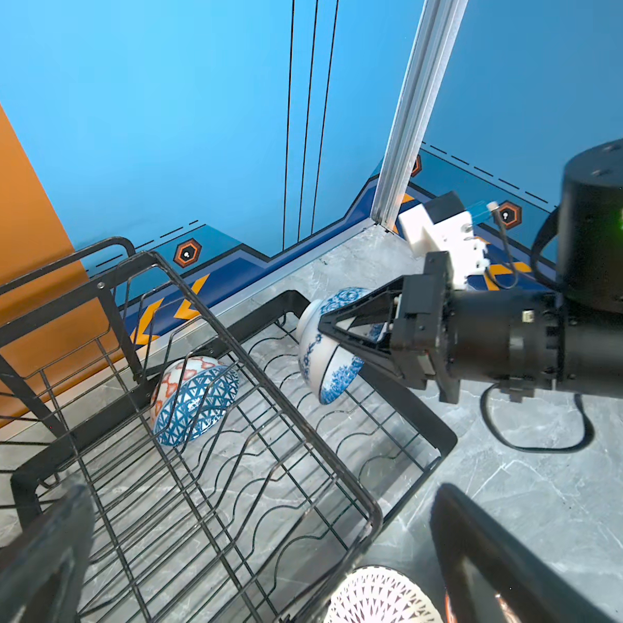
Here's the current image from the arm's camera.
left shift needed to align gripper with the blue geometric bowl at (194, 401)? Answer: yes
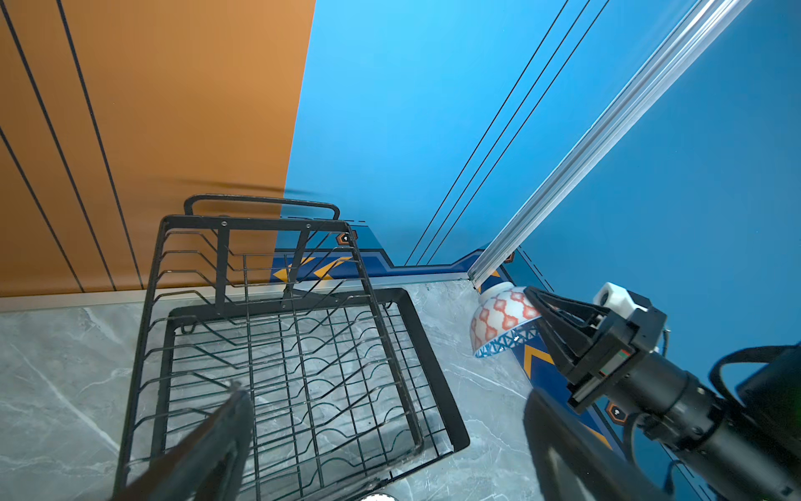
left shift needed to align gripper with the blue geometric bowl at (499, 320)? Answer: no
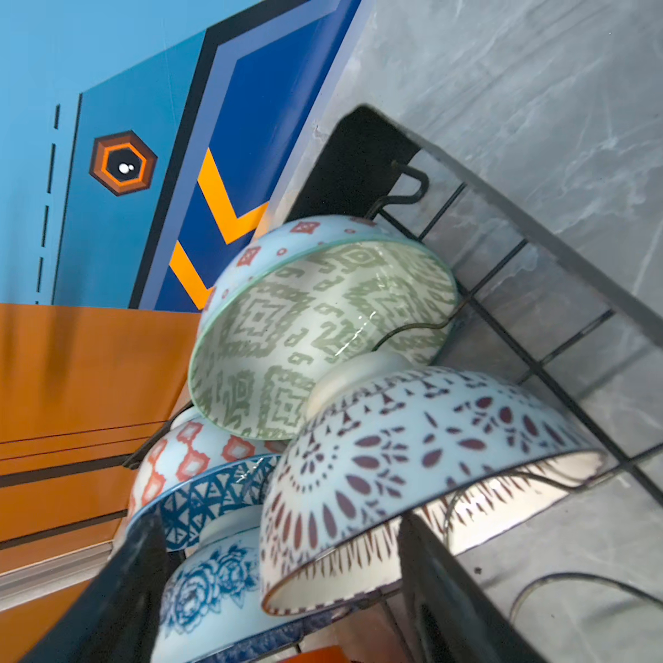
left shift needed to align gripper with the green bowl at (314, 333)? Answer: no
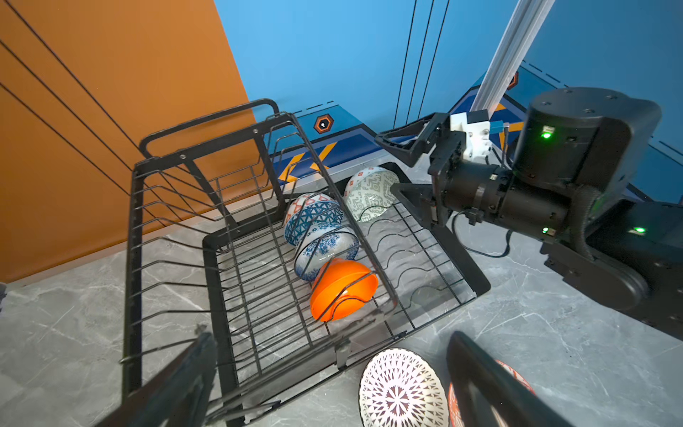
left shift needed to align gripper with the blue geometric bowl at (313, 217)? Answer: yes
